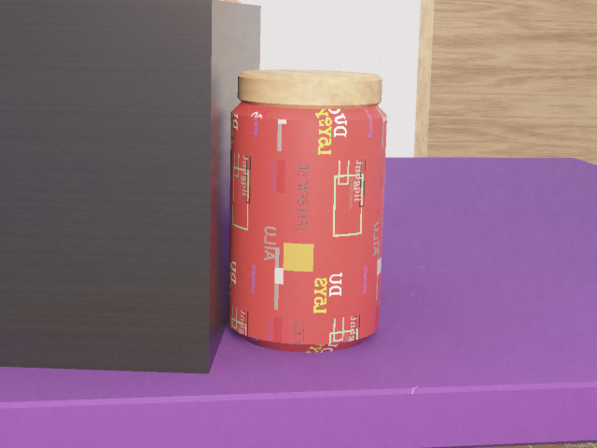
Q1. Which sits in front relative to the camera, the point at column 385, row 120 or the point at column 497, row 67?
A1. The point at column 385, row 120

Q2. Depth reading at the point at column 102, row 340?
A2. Around 50.5 centimeters

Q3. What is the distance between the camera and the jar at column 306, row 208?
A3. Around 52.2 centimeters

